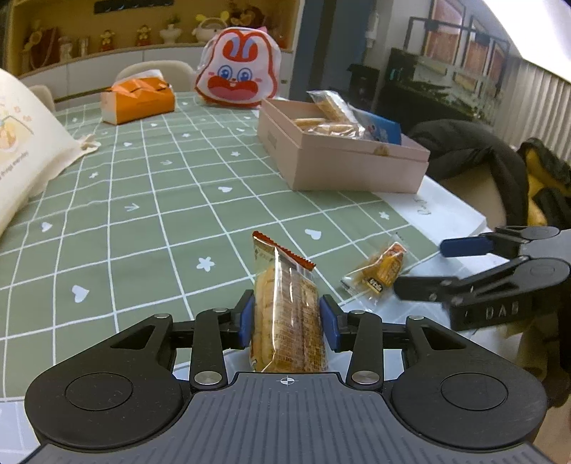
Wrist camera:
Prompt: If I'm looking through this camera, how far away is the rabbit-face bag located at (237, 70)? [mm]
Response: Approx. 524 mm.

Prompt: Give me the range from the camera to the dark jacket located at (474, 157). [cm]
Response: Approx. 54.0 cm.

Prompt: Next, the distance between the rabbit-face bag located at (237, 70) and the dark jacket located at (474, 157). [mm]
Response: Approx. 623 mm.

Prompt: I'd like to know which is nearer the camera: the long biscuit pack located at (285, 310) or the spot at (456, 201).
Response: The long biscuit pack located at (285, 310).

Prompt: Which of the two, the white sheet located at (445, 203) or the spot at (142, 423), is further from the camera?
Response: The white sheet located at (445, 203).

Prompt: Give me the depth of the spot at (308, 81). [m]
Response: Approx. 2.813 m.

